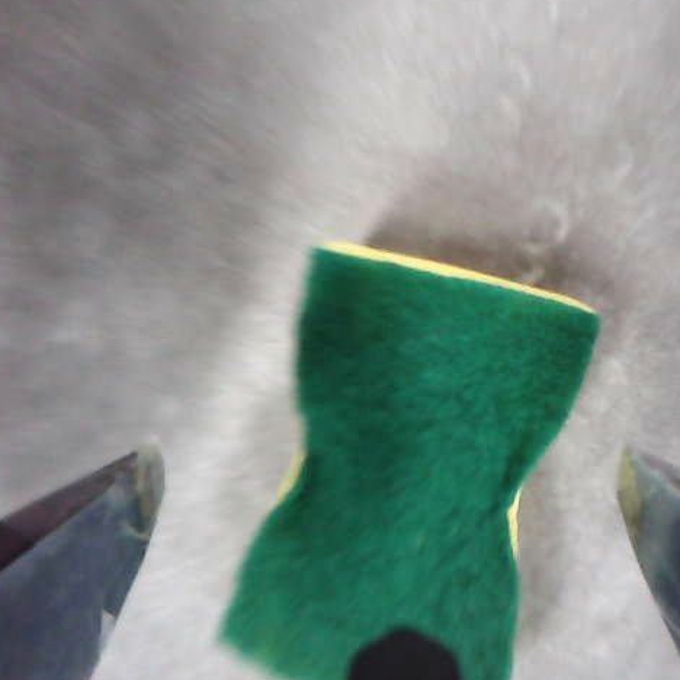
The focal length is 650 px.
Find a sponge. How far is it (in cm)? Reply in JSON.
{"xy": [442, 371], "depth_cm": 14.2}
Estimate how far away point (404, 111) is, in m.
0.180
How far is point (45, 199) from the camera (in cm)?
19.3
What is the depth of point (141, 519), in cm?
11.8
